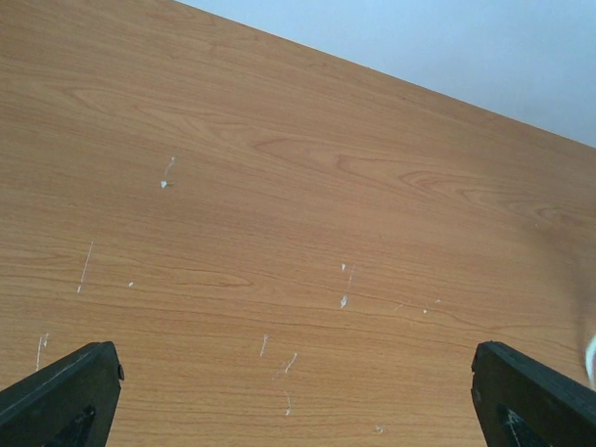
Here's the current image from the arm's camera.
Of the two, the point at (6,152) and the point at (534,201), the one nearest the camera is the point at (6,152).
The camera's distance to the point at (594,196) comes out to 66.0 cm.
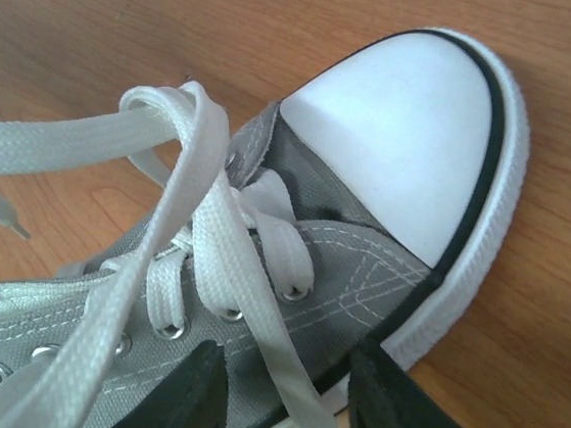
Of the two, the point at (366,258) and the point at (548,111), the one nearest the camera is the point at (366,258).
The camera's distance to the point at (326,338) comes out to 10.0 cm.
